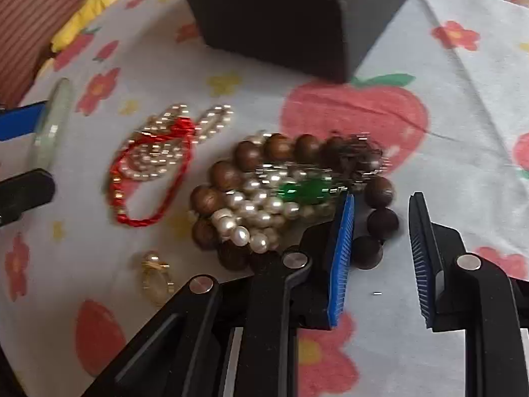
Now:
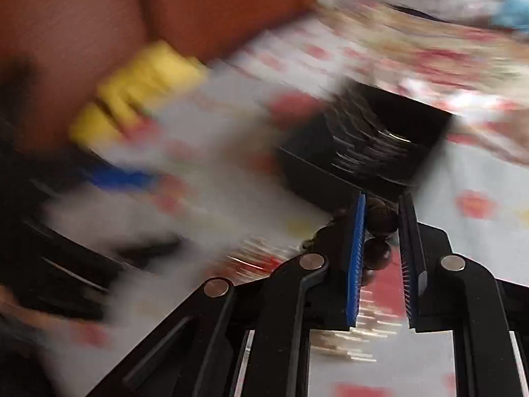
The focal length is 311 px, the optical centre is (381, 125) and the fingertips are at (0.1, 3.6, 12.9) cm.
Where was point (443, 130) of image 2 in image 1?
out of view
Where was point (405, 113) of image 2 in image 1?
out of view
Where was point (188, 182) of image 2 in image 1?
[108, 74]
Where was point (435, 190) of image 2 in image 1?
[403, 22]
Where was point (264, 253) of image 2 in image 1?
[180, 121]
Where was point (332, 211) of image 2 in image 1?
[270, 61]
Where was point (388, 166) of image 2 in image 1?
out of view
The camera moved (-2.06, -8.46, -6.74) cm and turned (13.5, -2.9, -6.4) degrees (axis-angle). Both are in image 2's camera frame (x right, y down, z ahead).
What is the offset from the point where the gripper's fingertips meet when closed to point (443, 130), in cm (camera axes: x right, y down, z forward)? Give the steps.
In image 1: out of view, so can't triangulate
Depth ≈ 30.1 cm
Right of the camera = (x - centre x) × depth / focal length = (443 - 381) × 30.1 / 311 = 6.0 cm
Down from the camera = (y - centre y) × depth / focal length = (130 - 125) × 30.1 / 311 = 0.5 cm
Offset = (right, down, depth) - fingertips = (6.0, 0.5, 30.1) - (0.1, 3.6, 12.9) = (5.9, -3.1, 17.2) cm
Between the fingers? no
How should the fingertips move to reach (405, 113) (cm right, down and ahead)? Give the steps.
In image 1: out of view, so can't triangulate
Depth ≈ 31.8 cm
Right of the camera = (x - centre x) × depth / focal length = (405 - 381) × 31.8 / 311 = 2.5 cm
Down from the camera = (y - centre y) × depth / focal length = (113 - 125) × 31.8 / 311 = -1.2 cm
Offset = (right, down, depth) - fingertips = (2.5, -1.2, 31.8) - (0.1, 3.6, 12.9) = (2.4, -4.8, 18.9) cm
Between the fingers? no
